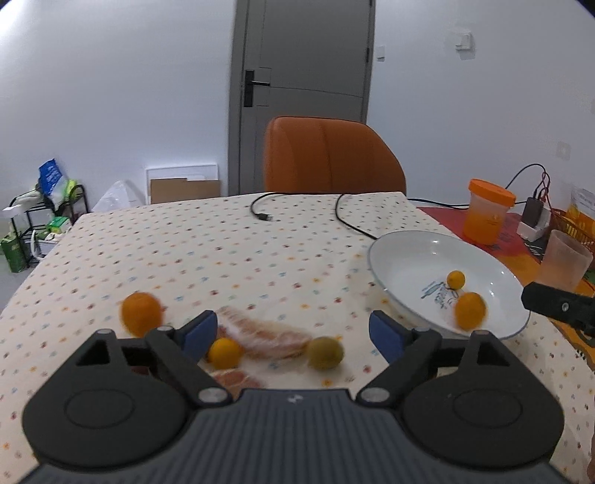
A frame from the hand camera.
I'd like to know the distance between the bigger orange at pixel <469, 309> and the small kumquat at pixel <456, 279>. Measure in centimetres. No need to be exact. Answer: 6cm.
How far off is pixel <187, 175> from whoever took this picture? Measure in centimetres. No need to be exact. Answer: 156cm.
Checking: how far is the small orange fruit at pixel <224, 352> from my camera right now? Measure in centimetres. No need to be exact. Answer: 19cm.
Tell me how far it is between the small orange fruit at pixel <224, 352> and pixel <426, 194>. Measure in centimetres. No need to be exact. Answer: 129cm.
Estimate the real-world distance between the white plate at pixel <402, 257> and the orange chair at pixel <331, 160>. Measure in centimetres. No need to be exact. Answer: 48cm.
Looking at this photo, is the greenish fruit at pixel <324, 352> farther from the camera than the small kumquat at pixel <456, 279>? Write 1 for yes and 0 for no. Answer: 0
What's the depth of the bigger orange at pixel <469, 309> in this frame? Measure in centimetres. No need to be exact. Answer: 23cm.
Let me know the depth of the orange chair at pixel <331, 160>. Measure in centimetres. No need to be exact. Answer: 74cm.
